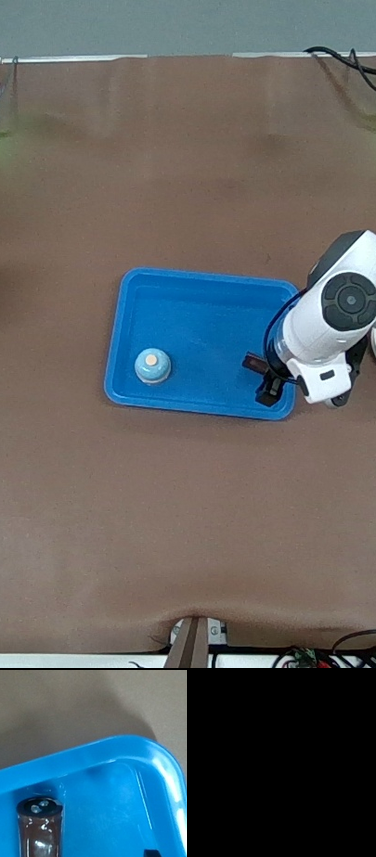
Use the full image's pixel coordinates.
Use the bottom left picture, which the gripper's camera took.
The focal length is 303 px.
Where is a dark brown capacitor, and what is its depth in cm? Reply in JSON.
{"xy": [41, 848], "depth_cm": 18.9}
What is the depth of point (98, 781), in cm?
20.5
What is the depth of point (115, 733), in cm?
19.8
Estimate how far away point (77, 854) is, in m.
0.223
